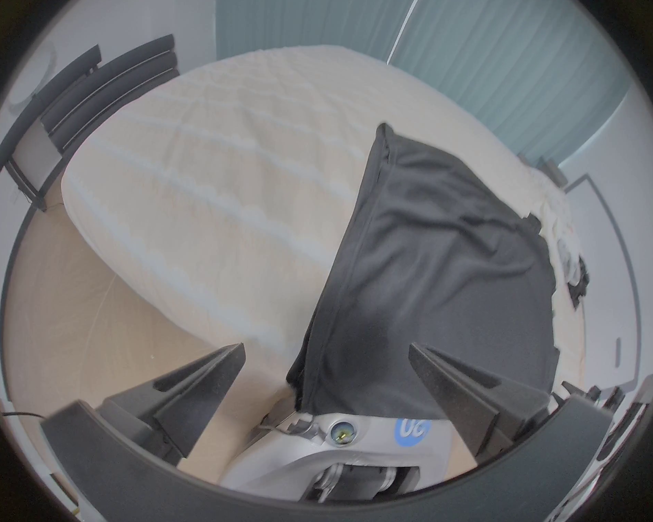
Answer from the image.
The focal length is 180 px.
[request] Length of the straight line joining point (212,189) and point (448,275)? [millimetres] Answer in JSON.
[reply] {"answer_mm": 257}
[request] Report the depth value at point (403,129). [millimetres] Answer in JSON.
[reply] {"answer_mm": 282}
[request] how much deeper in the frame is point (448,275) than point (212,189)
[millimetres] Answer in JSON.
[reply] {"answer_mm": 24}
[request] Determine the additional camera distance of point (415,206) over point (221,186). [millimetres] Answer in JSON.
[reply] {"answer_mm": 42}
